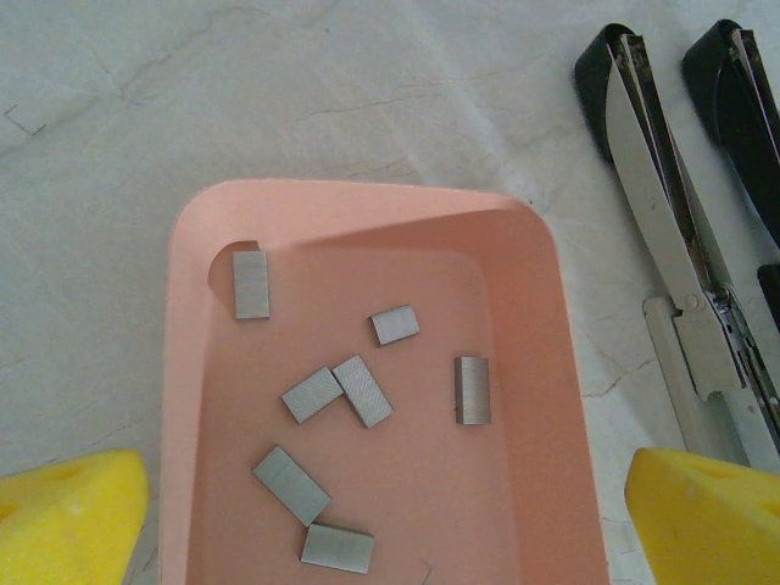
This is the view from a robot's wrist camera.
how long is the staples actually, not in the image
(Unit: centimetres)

2.5

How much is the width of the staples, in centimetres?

1.1

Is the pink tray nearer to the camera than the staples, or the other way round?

pink tray

